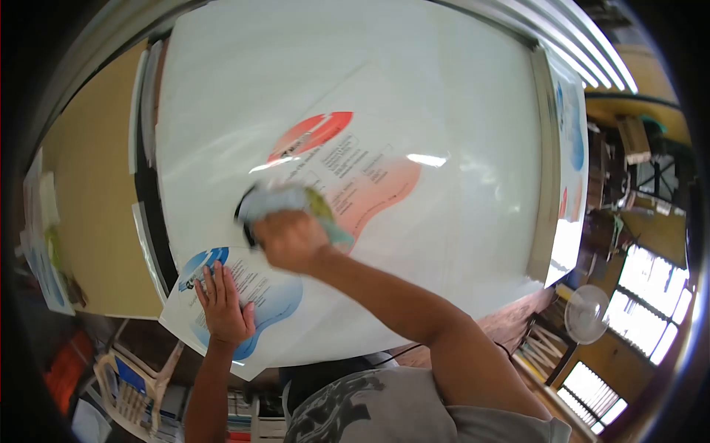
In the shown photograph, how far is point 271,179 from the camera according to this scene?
1.081ft

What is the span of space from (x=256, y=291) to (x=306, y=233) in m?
0.17

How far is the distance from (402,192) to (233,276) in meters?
0.34

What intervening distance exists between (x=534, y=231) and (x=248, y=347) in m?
0.81

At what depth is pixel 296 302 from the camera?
404 millimetres

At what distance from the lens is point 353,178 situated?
36.8 centimetres

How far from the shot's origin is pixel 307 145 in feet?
1.09

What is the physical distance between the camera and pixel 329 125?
33.4 cm

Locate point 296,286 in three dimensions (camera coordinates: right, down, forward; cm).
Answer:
(-11.4, 9.9, 40.0)

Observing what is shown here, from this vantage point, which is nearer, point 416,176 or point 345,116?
point 345,116

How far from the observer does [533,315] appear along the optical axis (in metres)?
2.02

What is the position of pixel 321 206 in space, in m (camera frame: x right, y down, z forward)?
(-0.061, -0.043, 0.364)

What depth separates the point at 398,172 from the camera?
38.2 cm

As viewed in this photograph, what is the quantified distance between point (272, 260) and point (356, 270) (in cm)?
12.6

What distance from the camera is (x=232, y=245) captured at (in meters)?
0.35

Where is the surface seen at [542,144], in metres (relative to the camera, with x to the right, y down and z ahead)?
(0.513, -0.246, 0.438)

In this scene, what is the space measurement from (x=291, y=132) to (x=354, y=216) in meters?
0.18

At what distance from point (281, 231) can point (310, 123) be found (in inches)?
6.95

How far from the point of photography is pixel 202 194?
33.2 centimetres
